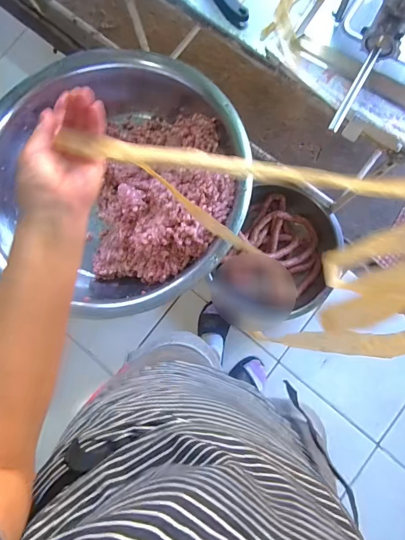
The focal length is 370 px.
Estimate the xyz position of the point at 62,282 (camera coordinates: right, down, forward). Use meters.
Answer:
(-0.133, 0.010, 0.363)

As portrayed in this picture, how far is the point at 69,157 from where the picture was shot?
39.7 cm

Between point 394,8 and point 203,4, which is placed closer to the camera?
point 394,8

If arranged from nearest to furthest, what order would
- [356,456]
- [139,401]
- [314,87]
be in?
1. [139,401]
2. [314,87]
3. [356,456]

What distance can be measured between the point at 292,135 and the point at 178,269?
0.869 m

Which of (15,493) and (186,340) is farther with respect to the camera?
(186,340)

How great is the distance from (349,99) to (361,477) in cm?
116.7

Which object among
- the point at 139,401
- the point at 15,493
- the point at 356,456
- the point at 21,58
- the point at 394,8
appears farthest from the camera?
the point at 21,58

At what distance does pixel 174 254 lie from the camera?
82.1cm

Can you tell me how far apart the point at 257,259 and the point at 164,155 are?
0.959 m

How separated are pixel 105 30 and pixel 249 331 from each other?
134.8 centimetres

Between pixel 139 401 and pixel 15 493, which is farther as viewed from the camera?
pixel 139 401

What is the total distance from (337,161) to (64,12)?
1.156 meters

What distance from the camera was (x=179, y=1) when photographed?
71.3cm

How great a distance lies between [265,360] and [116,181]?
76.8cm

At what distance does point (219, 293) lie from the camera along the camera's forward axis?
1317mm

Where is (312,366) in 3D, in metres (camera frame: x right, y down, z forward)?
(0.373, 0.317, 1.306)

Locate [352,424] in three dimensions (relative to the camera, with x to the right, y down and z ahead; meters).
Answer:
(0.493, 0.493, 1.281)

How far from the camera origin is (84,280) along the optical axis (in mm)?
894

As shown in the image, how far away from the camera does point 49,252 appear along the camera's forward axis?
0.353 metres

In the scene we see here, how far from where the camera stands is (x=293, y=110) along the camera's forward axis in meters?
1.357

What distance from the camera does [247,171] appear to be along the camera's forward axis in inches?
12.18

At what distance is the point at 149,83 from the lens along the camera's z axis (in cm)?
92.7
